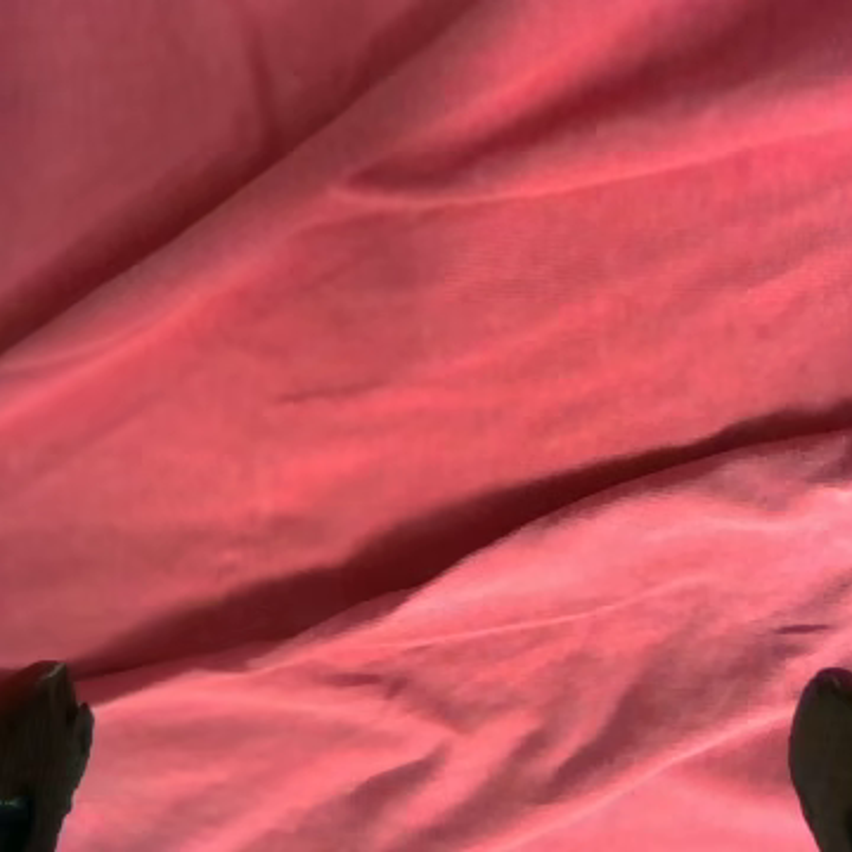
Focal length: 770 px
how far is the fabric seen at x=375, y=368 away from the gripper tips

Around 109mm to the fabric seen at x=375, y=368.

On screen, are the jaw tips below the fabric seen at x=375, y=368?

Yes.

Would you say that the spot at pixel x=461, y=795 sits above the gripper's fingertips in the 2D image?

No.

